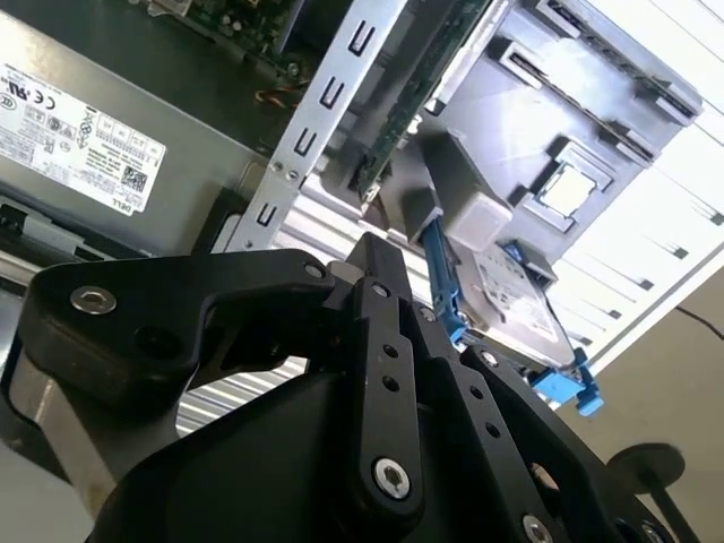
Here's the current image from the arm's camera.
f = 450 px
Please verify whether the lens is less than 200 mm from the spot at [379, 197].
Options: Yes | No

No

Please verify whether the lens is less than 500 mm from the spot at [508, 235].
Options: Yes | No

Yes

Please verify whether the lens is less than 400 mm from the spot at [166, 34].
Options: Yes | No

Yes

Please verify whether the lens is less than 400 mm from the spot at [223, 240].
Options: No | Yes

Yes

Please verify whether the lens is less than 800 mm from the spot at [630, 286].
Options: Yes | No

Yes

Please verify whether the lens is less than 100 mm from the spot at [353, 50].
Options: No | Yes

No

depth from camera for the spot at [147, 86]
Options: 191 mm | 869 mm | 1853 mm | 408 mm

191 mm

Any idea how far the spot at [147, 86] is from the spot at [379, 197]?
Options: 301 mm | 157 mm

157 mm

